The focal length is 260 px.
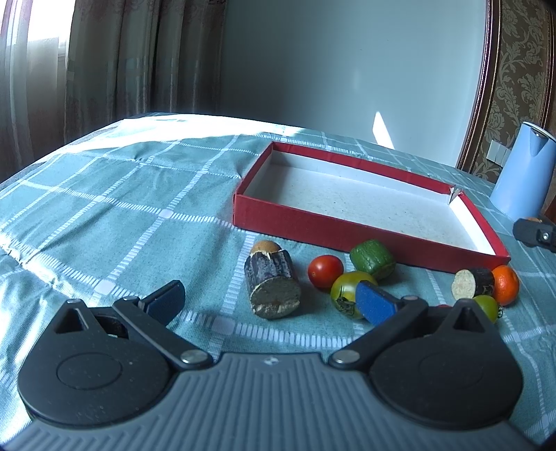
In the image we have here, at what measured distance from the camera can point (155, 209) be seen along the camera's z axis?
241mm

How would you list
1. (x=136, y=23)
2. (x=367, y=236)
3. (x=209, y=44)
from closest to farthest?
(x=367, y=236) < (x=136, y=23) < (x=209, y=44)

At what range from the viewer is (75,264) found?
0.161m

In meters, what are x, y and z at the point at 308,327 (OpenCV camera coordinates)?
(0.024, 0.069, 0.155)

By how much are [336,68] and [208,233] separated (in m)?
1.071

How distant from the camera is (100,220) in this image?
21.2 centimetres

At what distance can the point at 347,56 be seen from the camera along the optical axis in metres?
0.929

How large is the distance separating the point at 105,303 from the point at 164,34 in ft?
3.327

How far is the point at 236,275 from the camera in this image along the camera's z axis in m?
0.187

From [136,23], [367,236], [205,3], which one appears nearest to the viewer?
[367,236]

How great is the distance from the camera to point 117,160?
0.325 metres

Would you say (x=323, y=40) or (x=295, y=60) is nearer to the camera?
(x=323, y=40)

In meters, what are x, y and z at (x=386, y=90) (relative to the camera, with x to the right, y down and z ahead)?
(0.496, -0.559, 0.933)

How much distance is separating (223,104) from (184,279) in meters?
1.259

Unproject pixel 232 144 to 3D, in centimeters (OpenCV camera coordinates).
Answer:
(-6.7, -13.1, 43.4)

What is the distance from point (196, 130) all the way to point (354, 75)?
82.3cm

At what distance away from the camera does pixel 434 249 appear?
20.2 cm

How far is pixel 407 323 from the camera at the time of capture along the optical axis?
0.072m

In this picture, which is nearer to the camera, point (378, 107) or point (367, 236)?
point (367, 236)

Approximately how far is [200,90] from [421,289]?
4.109 ft

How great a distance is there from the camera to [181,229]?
22.3cm

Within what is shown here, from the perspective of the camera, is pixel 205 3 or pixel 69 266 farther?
pixel 205 3
